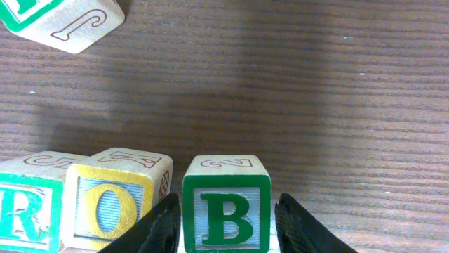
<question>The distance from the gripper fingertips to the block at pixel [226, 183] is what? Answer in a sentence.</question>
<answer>It measures 2.3 centimetres.</answer>
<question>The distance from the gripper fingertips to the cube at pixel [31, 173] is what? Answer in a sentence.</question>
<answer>It measures 7.1 centimetres.</answer>
